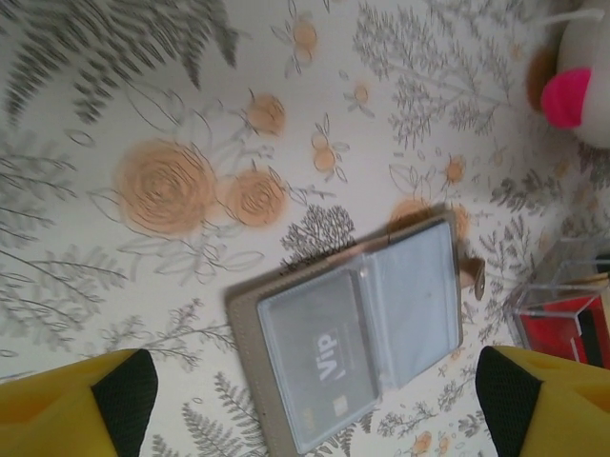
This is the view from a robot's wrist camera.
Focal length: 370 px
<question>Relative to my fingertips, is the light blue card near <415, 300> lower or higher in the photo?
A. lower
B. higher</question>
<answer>B. higher</answer>
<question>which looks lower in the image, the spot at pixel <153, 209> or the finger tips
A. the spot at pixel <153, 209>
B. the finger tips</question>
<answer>B. the finger tips</answer>
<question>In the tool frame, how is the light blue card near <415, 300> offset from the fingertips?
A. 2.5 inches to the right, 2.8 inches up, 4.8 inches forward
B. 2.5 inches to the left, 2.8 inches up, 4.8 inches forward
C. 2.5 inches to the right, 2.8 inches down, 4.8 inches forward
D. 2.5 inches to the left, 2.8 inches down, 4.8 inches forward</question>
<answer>C. 2.5 inches to the right, 2.8 inches down, 4.8 inches forward</answer>
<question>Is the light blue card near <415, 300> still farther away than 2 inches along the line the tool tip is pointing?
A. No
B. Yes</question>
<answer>B. Yes</answer>
